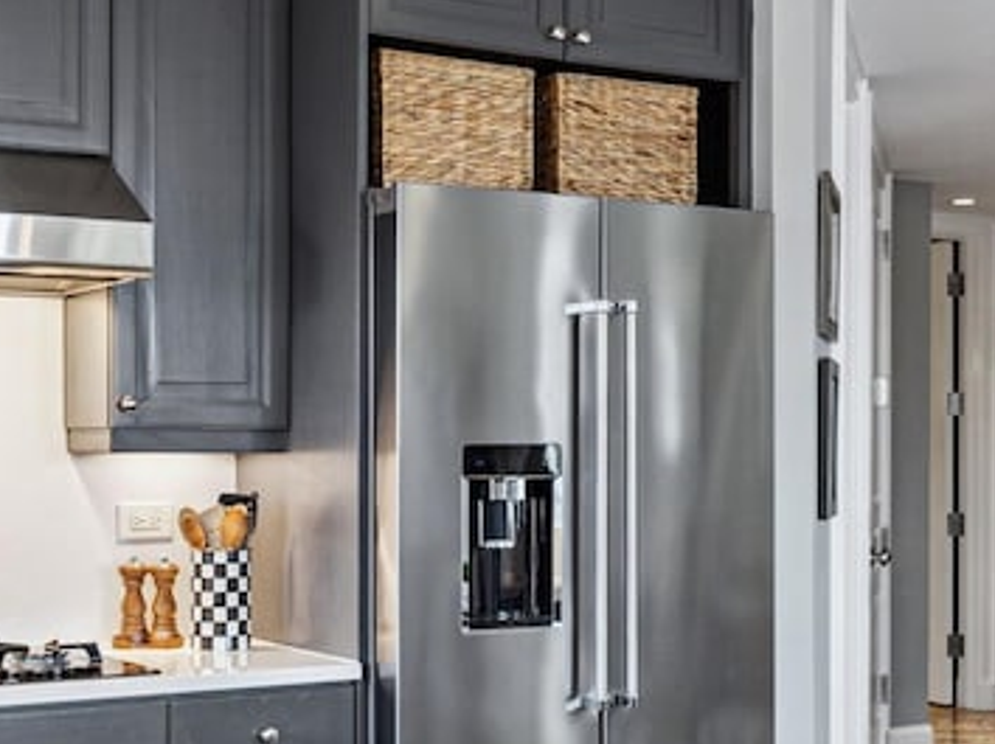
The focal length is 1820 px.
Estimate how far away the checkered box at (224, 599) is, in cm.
375.4
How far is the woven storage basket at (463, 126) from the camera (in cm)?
358.2
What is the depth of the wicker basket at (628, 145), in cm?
380.3
